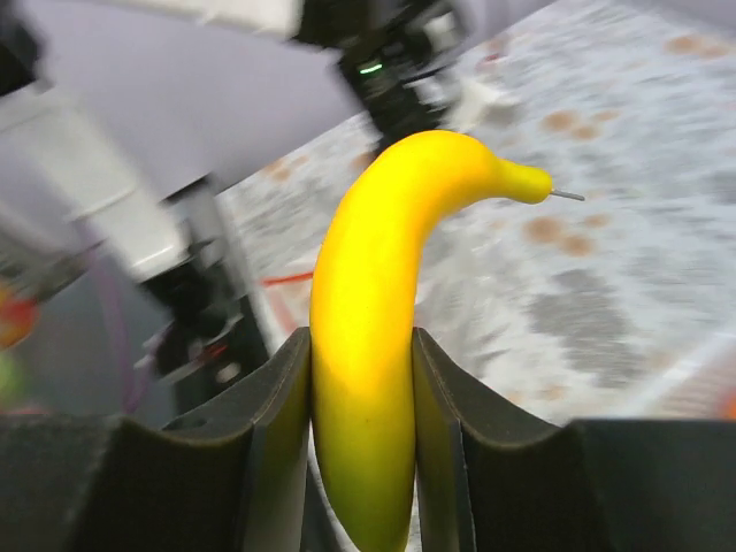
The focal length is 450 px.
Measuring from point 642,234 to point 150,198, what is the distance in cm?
48.7

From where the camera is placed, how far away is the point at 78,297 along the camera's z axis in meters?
0.70

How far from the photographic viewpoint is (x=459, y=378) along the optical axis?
9.9 centimetres

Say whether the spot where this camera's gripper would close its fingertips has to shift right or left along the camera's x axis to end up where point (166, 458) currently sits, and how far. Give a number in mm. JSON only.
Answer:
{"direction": "left", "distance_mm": 19}

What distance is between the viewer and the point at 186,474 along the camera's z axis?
0.05 meters

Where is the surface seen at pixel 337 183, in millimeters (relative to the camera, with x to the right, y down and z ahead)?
(-45, -141, 656)

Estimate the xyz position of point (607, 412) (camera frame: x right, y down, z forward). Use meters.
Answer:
(0.204, 0.112, 0.382)

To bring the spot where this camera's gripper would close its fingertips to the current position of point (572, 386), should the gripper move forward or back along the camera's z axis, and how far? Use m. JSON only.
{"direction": "forward", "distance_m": 0.252}

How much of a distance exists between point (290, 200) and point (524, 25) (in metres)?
0.47

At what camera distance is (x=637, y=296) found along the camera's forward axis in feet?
1.40

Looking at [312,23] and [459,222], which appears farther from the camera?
[459,222]

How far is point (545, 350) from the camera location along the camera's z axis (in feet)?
1.40

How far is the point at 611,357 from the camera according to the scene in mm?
405

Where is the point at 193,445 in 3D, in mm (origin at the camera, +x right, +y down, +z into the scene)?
(-17, 16, 44)

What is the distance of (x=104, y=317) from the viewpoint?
658 millimetres

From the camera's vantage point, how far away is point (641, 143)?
0.52 metres

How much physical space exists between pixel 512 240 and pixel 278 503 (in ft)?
1.53

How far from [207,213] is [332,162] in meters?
0.22

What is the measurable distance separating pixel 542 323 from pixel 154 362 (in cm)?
47.1

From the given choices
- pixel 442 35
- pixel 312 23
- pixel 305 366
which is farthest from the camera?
pixel 442 35

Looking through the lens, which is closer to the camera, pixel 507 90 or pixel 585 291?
pixel 585 291

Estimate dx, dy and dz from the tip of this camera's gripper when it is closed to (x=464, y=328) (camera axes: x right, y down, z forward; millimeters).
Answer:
(100, 30, 318)

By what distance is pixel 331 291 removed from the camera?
128 millimetres

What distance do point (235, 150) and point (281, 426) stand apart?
73.9cm

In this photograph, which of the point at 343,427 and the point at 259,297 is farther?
the point at 259,297

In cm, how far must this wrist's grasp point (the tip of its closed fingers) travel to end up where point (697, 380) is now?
26.2

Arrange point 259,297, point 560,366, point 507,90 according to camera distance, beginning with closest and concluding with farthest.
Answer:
point 560,366 < point 259,297 < point 507,90
